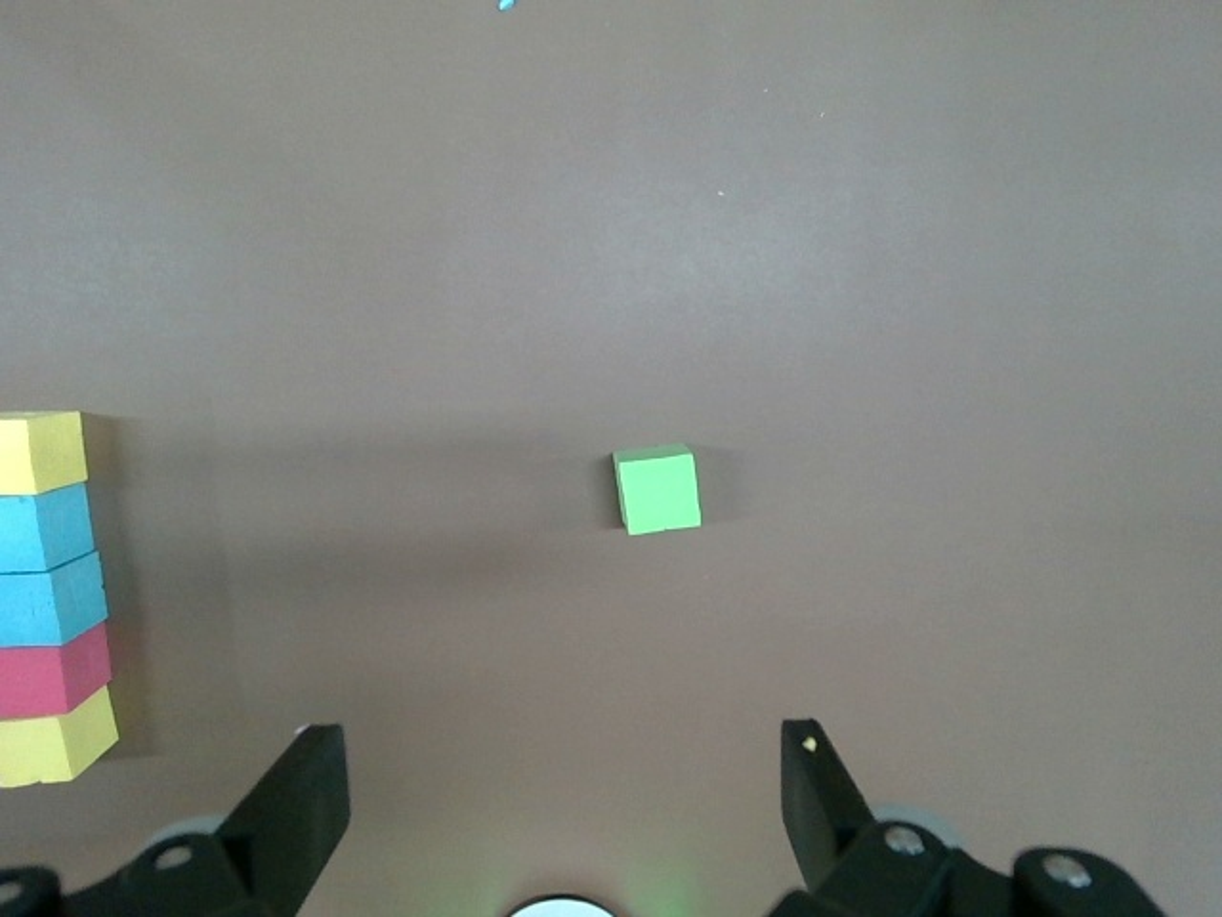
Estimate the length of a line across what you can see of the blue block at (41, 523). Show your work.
Actual span ≈ 5.9 cm
Edges: (36, 495), (49, 568)
Apparent span = √((49 − 36)² + (568 − 495)²) = 74 px
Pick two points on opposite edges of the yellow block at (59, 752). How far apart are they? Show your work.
Actual span ≈ 5.5 cm
Edges: (47, 718), (68, 779)
Apparent span = √((68 − 47)² + (779 − 718)²) = 65 px
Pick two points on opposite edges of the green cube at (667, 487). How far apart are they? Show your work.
Actual span ≈ 6.0 cm
Edges: (619, 494), (695, 484)
Apparent span = √((695 − 619)² + (494 − 484)²) = 77 px
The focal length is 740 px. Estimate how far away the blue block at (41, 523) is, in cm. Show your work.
Depth = focal length × actual span ÷ apparent span = 740 × 5.9 ÷ 74 = 59.0 cm
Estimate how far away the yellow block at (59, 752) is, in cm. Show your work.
Depth = focal length × actual span ÷ apparent span = 740 × 5.5 ÷ 65 = 62.6 cm
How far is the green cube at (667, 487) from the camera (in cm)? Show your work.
Depth = focal length × actual span ÷ apparent span = 740 × 6.0 ÷ 77 = 57.7 cm
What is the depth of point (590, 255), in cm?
60.4
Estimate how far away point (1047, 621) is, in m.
0.676
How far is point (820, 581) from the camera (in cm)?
66.2
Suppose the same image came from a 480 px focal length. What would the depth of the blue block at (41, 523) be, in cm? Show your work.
Depth = focal length × actual span ÷ apparent span = 480 × 5.9 ÷ 74 = 38.3 cm
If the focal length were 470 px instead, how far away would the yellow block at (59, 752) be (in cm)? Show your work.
Depth = focal length × actual span ÷ apparent span = 470 × 5.5 ÷ 65 = 39.8 cm
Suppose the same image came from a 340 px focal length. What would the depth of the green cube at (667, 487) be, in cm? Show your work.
Depth = focal length × actual span ÷ apparent span = 340 × 6.0 ÷ 77 = 26.5 cm
